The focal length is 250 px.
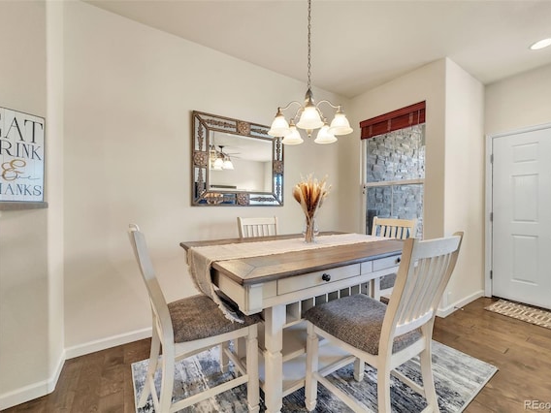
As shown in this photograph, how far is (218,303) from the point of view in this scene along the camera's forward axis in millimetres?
1274

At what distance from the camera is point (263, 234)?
2.39 meters

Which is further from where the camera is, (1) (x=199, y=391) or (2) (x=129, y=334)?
(2) (x=129, y=334)

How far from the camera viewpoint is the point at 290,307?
5.24 feet

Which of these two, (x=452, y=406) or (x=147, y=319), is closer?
(x=452, y=406)

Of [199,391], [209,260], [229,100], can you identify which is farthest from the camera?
[229,100]

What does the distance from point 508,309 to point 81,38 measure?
4759 millimetres

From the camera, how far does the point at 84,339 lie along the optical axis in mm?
1941

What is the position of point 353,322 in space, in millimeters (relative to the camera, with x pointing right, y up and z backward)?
(388, -576, -1250)

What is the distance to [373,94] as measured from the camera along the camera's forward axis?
10.8 ft

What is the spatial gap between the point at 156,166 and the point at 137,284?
1023mm

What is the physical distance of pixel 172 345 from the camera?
1182mm

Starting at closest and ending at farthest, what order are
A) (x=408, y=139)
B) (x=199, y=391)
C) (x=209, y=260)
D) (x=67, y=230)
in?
(x=209, y=260), (x=199, y=391), (x=67, y=230), (x=408, y=139)

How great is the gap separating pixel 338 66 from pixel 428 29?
2.89ft

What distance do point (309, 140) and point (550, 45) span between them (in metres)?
2.42

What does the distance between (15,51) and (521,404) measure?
3.52 meters

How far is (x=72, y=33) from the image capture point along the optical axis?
1.89m

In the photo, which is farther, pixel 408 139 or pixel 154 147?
pixel 408 139

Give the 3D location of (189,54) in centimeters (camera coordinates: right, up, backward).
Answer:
(-80, 142, -237)

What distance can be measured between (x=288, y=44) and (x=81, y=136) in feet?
6.42

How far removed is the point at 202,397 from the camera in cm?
123

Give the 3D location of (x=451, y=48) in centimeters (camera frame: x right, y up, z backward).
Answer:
(170, 152, -243)

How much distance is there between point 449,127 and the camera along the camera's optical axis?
2615 millimetres
